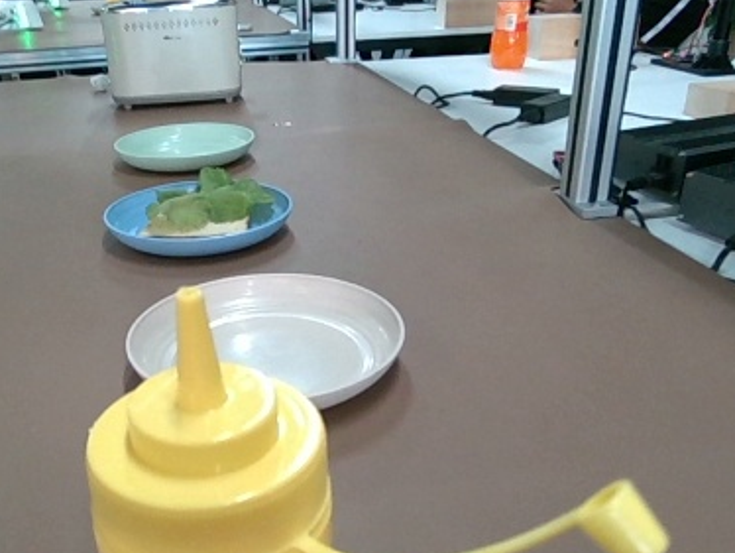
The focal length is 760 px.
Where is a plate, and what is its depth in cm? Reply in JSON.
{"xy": [219, 148], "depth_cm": 108.8}
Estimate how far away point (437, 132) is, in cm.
117.1
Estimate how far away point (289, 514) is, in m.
0.176
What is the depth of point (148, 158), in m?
1.009
